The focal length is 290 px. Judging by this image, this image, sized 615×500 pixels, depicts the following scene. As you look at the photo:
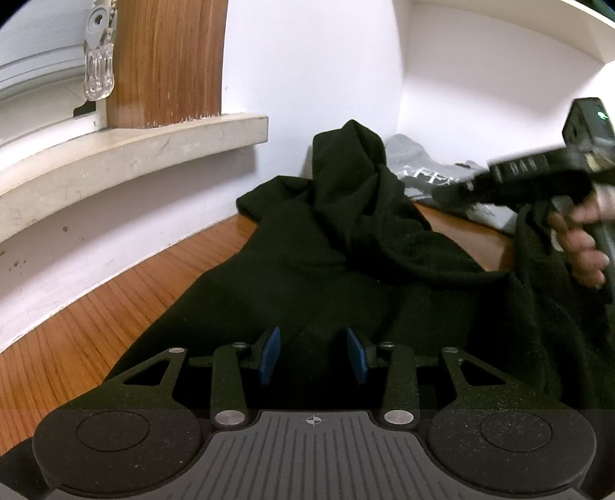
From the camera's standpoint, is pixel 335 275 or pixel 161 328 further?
pixel 335 275

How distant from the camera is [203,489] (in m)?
0.035

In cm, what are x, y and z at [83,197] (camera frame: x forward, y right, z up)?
(12.8, -13.6, 3.9)

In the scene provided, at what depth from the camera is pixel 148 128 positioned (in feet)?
0.564

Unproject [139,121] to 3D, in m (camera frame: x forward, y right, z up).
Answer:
(0.172, -0.134, 0.109)

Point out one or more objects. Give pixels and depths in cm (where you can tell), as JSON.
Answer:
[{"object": "clear plastic clip", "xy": [99, 58]}, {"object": "pale stone window sill", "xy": [127, 154]}, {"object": "white wall", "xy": [308, 69], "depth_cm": 31.1}, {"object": "reddish-brown wooden table", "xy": [96, 319], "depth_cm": 16.0}, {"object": "brown wooden post", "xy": [169, 62], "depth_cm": 15.3}]

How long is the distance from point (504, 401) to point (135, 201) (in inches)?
9.92

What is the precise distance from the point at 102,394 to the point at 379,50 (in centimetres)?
61.9

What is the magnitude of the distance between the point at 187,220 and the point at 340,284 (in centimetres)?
15.7

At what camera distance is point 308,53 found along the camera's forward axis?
0.299 meters

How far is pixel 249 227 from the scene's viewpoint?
11.13 inches

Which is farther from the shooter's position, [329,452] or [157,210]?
[157,210]

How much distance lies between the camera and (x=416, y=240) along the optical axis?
0.230 m

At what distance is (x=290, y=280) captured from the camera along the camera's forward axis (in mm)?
185

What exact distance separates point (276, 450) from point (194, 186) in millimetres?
247

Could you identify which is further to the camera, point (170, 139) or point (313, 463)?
point (170, 139)

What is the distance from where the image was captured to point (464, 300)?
18.4 centimetres

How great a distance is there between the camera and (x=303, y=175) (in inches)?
15.30
